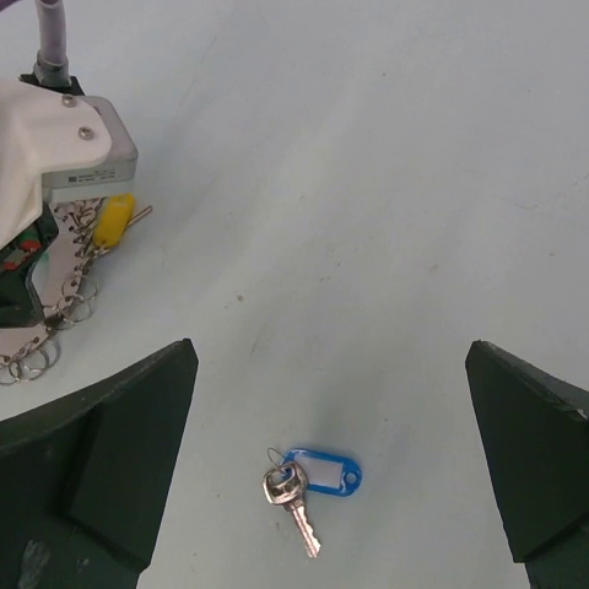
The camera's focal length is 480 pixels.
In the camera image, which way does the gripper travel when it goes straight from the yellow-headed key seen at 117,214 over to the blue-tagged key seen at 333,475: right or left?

Right

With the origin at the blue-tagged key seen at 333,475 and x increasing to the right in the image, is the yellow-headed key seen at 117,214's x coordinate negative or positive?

Negative

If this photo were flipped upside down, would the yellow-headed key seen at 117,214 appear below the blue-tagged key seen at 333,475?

Yes

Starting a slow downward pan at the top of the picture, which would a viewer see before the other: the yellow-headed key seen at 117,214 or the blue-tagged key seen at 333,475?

The yellow-headed key

